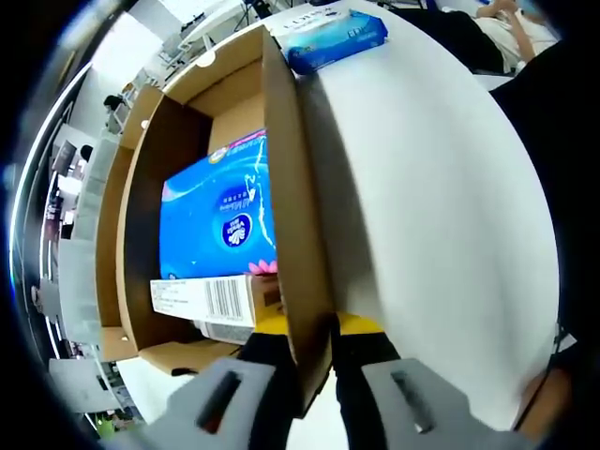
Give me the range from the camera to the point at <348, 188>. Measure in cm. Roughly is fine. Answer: 15 centimetres
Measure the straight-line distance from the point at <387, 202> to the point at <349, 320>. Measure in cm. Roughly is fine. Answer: 9 centimetres
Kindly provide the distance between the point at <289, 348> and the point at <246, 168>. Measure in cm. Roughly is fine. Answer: 10 centimetres
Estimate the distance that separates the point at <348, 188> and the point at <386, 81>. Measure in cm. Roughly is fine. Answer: 14 centimetres
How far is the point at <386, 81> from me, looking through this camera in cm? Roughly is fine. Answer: 16 centimetres
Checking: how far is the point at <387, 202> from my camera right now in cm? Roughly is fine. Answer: 14 centimetres
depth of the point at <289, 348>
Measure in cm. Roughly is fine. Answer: 7 centimetres
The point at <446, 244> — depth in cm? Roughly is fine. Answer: 12 centimetres
